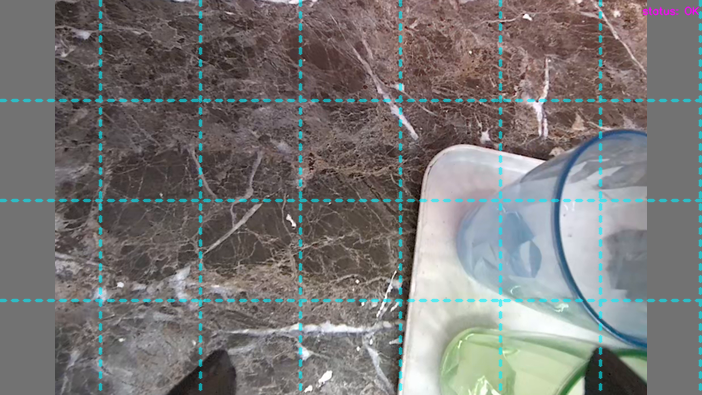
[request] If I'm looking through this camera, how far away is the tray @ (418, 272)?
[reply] 26.9 cm
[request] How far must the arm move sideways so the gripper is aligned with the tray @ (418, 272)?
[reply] 0.8 cm to the right
